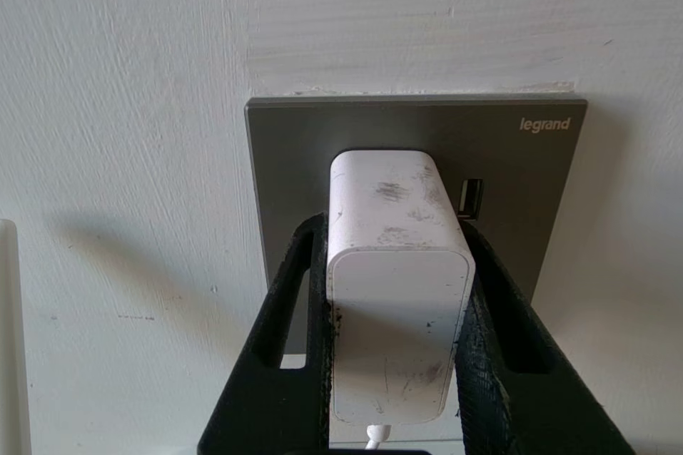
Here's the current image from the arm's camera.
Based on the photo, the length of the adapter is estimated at 0.071 m.
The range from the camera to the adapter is 0.094 m.
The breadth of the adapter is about 0.029 m.
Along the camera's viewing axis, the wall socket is 0.128 m out.
